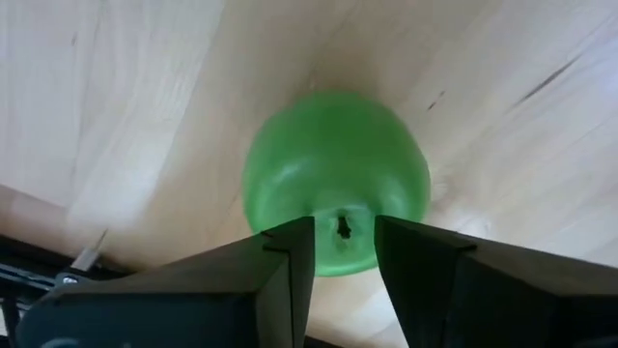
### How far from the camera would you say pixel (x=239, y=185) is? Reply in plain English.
The camera sees pixel (x=239, y=185) at a depth of 20.1 cm.

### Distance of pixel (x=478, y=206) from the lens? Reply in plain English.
Pixel (x=478, y=206) has a depth from the camera of 20.5 cm.

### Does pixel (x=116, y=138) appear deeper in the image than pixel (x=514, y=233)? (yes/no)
No

